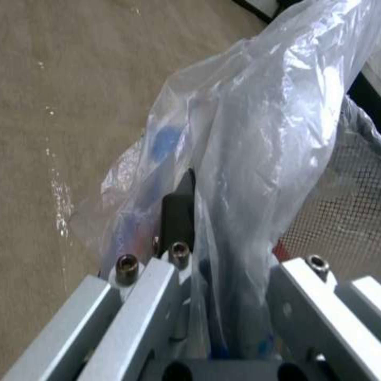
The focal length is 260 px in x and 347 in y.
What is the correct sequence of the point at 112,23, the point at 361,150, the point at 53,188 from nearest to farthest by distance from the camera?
the point at 361,150, the point at 53,188, the point at 112,23

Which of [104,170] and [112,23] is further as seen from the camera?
[112,23]

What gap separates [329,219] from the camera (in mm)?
203

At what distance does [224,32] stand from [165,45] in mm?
695

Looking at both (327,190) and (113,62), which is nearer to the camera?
(327,190)

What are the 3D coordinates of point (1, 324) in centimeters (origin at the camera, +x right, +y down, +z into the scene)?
(-30.6, 16.3, 40.2)

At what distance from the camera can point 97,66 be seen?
0.822m

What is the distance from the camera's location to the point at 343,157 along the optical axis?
7.32 inches

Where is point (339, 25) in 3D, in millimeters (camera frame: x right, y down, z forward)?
(64, -54, 113)

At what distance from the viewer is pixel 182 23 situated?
53.81 inches

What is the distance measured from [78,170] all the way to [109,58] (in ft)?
1.334

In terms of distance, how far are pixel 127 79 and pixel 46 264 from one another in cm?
56.4

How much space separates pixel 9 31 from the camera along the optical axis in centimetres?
68.2

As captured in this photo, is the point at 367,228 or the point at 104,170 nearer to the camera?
the point at 367,228

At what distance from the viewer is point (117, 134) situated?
2.406 ft

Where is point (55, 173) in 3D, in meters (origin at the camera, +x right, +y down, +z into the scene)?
(-0.306, -0.031, 0.572)

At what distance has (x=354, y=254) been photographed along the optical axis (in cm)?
19.9

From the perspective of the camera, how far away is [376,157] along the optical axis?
0.182m

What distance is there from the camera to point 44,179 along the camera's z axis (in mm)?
549

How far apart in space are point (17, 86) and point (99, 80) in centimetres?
24.0

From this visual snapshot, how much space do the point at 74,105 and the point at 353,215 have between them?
0.688m

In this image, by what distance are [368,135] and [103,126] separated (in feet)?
2.171

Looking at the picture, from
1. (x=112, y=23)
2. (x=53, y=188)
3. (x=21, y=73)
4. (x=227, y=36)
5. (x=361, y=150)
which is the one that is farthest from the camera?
(x=227, y=36)
